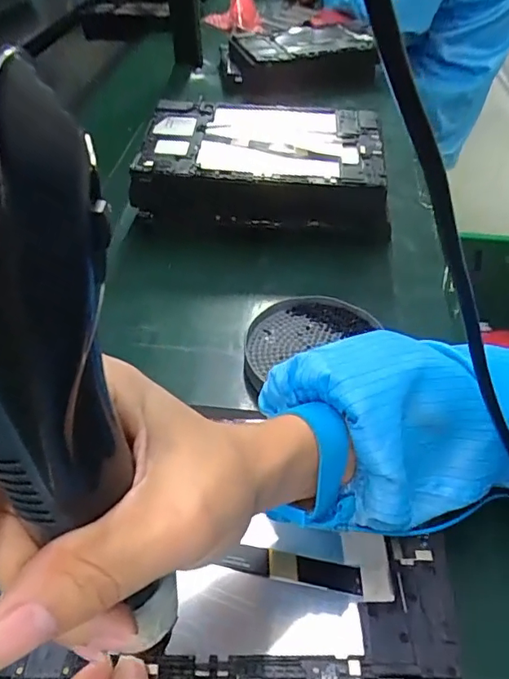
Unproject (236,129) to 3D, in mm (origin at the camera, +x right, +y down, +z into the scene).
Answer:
(-18, -212, 516)

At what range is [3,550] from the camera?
143 millimetres

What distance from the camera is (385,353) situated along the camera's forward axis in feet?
0.799

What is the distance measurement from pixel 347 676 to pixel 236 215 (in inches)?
15.16

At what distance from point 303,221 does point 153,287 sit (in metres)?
0.158

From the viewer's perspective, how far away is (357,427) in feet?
0.700

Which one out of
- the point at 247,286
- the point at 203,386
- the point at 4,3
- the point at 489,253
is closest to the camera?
the point at 203,386

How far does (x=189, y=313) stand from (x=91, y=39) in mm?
798

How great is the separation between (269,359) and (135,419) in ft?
0.809

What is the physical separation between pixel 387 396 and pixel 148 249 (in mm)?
341

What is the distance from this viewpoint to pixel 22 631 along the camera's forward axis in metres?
0.124

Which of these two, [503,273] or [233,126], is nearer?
[233,126]

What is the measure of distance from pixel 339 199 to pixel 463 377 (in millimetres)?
271

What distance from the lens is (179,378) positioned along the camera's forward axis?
0.414 meters

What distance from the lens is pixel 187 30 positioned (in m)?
0.748

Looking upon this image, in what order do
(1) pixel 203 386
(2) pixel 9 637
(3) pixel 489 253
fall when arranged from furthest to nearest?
(3) pixel 489 253 > (1) pixel 203 386 > (2) pixel 9 637

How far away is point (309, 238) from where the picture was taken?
507 mm

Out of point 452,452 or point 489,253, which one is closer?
point 452,452

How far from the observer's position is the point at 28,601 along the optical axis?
0.414ft

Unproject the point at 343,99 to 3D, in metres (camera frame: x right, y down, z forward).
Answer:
(0.126, -0.341, 0.727)

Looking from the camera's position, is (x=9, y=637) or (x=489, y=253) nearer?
(x=9, y=637)

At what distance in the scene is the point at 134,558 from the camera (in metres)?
0.135

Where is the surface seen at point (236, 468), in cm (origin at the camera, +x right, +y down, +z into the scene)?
(-0.6, 4.4, 17.5)
